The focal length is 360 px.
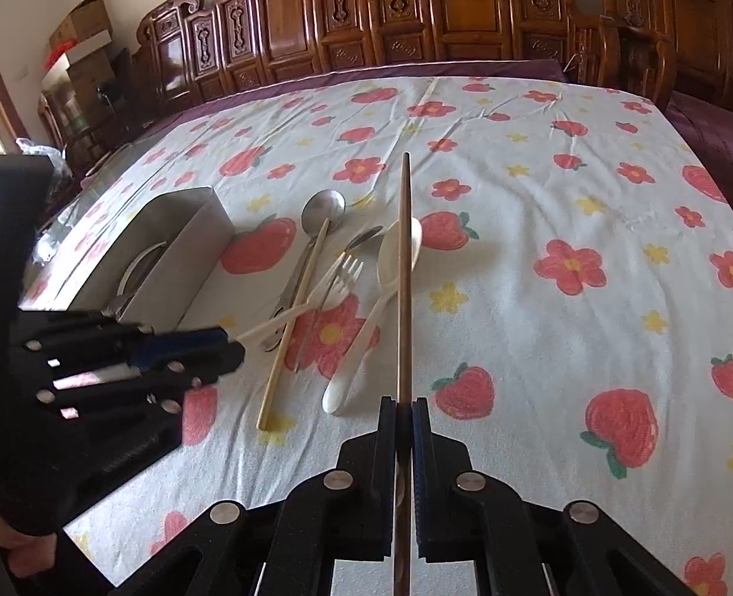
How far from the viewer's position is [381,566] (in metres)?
0.145

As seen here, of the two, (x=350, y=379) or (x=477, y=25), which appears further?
(x=477, y=25)

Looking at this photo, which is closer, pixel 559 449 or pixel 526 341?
pixel 559 449

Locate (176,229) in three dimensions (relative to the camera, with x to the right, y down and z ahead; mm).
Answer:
(-231, -85, 391)

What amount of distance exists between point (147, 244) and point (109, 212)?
30.9cm

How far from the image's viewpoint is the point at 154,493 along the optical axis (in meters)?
0.194

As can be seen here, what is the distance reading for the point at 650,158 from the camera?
12.23 inches

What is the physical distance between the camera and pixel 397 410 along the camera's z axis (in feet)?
0.371

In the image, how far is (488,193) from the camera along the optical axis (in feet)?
1.018

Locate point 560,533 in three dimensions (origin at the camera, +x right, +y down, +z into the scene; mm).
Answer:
(41, 51, 58)

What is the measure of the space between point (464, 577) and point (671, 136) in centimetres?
57.8

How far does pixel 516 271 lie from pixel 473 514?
207 mm

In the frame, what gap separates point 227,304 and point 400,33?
3.980ft

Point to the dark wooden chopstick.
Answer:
[404,288]

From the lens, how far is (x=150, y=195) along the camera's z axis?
1.700ft

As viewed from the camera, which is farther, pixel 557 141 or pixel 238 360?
pixel 557 141

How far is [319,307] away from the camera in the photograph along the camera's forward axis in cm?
26.4

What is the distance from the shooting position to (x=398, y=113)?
47.3cm
